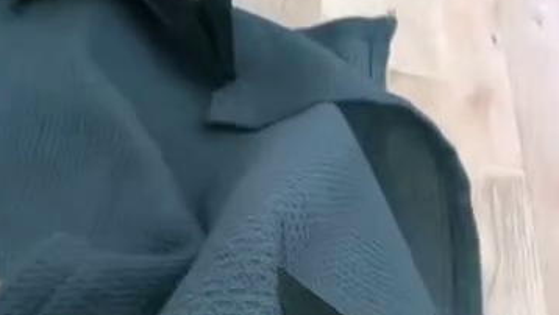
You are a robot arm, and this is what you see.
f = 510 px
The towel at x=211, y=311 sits 7.6 cm from the camera.
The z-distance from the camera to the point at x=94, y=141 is 24.4 cm.
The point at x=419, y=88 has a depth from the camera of 35.5 cm.
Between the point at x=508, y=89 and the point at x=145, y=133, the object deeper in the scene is the point at x=508, y=89.
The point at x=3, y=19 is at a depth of 26.1 cm.
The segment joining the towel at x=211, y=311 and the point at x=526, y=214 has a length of 30.5 cm.
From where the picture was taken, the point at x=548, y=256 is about 32.3 cm away.
